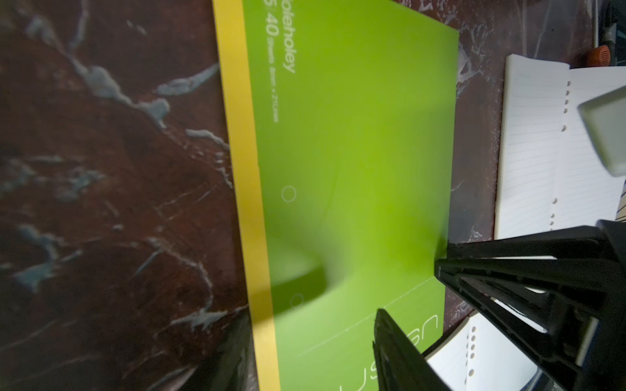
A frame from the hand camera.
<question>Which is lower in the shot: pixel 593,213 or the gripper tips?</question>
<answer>the gripper tips</answer>
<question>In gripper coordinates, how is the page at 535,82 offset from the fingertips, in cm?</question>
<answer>right 22.1 / up 8.3 / forward 17.6</answer>
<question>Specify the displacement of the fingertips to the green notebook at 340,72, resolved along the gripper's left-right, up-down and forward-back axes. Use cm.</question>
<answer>right 1.4 / up 9.0 / forward 5.6</answer>
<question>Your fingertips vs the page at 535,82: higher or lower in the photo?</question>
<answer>lower</answer>
